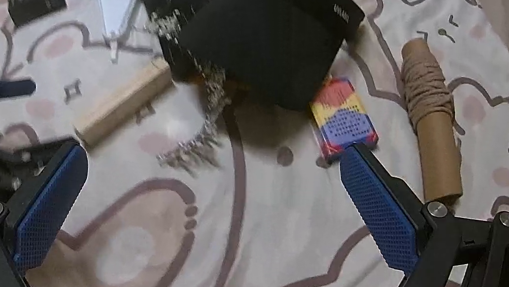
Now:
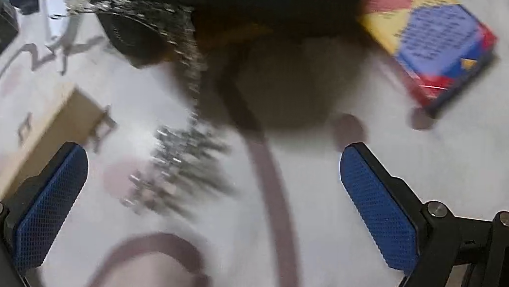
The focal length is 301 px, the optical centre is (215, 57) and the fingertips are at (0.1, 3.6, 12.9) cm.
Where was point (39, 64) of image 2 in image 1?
[90, 44]
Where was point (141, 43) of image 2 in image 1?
[185, 68]
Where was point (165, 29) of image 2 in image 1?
[203, 69]
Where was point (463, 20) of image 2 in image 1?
[363, 123]
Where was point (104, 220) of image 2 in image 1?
[138, 165]
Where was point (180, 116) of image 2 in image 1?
[197, 119]
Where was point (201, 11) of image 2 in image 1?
[230, 73]
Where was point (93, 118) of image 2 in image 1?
[140, 103]
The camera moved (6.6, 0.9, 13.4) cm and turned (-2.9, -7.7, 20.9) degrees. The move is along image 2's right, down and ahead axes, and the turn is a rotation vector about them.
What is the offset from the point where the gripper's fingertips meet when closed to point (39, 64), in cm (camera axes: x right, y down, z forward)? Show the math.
In image 1: (90, 44)
Lens distortion: too large to triangulate
Depth by eye ≈ 27.7 cm
Right of the camera ≈ -18.5 cm
Down from the camera ≈ 0.7 cm
Offset = (right, down, depth) - fingertips = (-18.5, 0.7, 27.7) - (0.1, 3.6, 12.9) = (-18.6, -2.9, 14.8) cm
Between the fingers? no
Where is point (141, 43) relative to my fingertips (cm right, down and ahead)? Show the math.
In image 1: (185, 68)
Lens distortion: small
Corrected for the turn = (185, 68) rotated by (2.9, 7.7, -20.9) degrees = (228, 56)
Shift in x = 228 - 141 = 87 px
Pixels from centre = 228 - 215 = 13 px
Depth = (focal length × move right - pixels from centre × move ahead) / shift = (301 × 6.6 - 13 × 13.4) / 87 = (1986.6 - 174.2) / 87 = 1812.4 / 87 = 20.8 cm
Right of the camera = (x - centre x) × depth / focal length = (141 - 215) × 20.8 / 301 = -5.1 cm
Down from the camera = (y - centre y) × depth / focal length = (43 - 57) × 20.8 / 301 = -1.0 cm
Offset = (right, down, depth) - fingertips = (-5.1, -1.0, 20.8) - (0.1, 3.6, 12.9) = (-5.2, -4.6, 7.9) cm
Between the fingers? no
